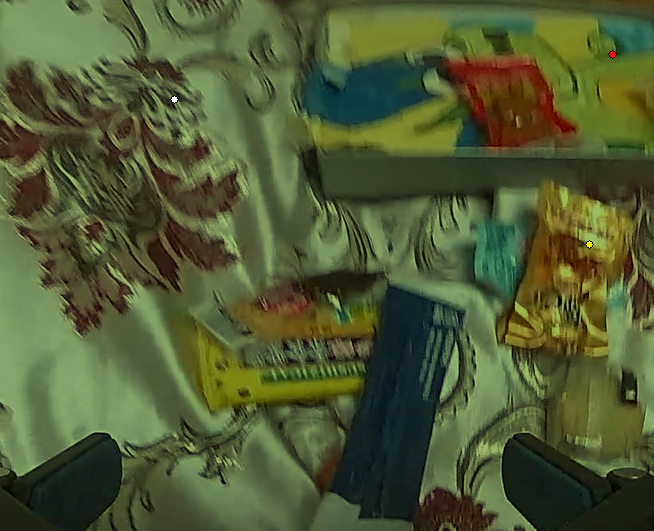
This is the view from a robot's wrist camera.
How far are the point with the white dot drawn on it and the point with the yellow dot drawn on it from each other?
9.9 inches
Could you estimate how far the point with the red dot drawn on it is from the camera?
19.1 inches
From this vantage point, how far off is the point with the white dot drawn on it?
13.0 inches
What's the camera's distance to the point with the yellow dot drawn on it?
12.1 inches
